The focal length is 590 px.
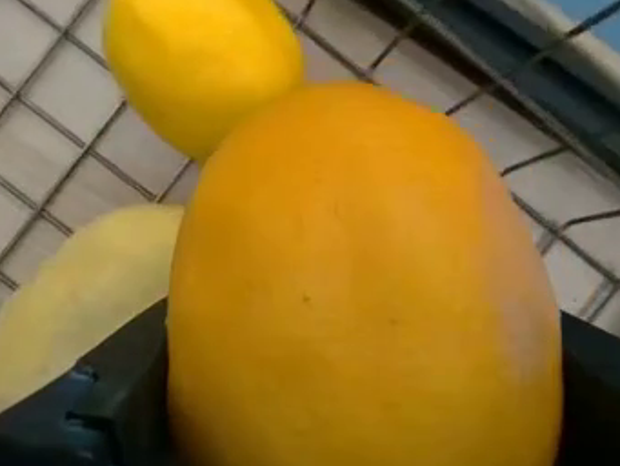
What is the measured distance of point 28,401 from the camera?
66 millimetres

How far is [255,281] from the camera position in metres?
0.072

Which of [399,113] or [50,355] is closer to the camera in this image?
[399,113]

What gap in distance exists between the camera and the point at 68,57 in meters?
0.187

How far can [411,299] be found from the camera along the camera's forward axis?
6.9 centimetres

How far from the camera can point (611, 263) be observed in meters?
0.210

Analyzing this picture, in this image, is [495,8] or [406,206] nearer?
[406,206]

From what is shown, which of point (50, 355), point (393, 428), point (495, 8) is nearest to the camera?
point (393, 428)

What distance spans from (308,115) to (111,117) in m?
0.127

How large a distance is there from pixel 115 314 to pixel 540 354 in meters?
0.101

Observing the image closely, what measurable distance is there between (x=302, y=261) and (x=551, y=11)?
173 millimetres

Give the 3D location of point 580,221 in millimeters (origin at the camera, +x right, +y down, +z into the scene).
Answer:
(93, -4, 206)

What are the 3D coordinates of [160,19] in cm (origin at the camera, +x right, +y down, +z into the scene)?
(-3.7, -5.3, 14.3)

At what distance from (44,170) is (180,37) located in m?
0.076

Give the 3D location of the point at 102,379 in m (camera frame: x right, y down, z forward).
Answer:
(-0.025, 0.018, 0.071)

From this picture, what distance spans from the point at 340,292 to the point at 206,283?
1.8 centimetres

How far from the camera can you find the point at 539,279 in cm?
7.8

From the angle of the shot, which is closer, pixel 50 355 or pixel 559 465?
pixel 559 465

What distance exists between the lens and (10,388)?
0.469 feet

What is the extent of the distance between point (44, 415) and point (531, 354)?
0.183 feet

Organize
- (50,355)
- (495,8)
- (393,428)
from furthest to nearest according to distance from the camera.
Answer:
(495,8), (50,355), (393,428)

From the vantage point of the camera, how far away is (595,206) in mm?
208

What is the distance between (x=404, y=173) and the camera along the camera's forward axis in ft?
0.244
